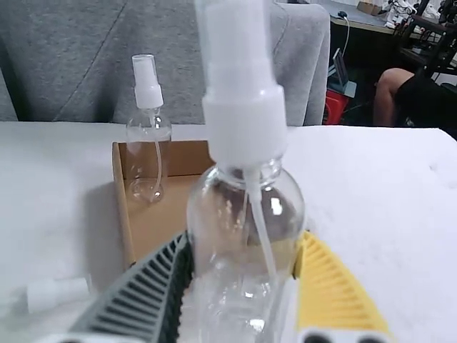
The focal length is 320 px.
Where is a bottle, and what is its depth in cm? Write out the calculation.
Pixel: (140, 132)
Edge pixels: (148, 54), (148, 202)
Span in the image = 202 - 54 = 148 px
True span ~ 16.2 cm
Distance from the camera = focal length * true span / span in the image = 320 * 16.2 / 148 = 35.0 cm
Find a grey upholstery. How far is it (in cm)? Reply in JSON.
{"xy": [67, 50], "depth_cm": 45.0}
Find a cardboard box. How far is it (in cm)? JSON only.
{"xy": [150, 225], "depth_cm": 34.7}
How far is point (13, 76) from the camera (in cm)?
46.9
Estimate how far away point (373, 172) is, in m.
0.497
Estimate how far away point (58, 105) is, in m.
0.500
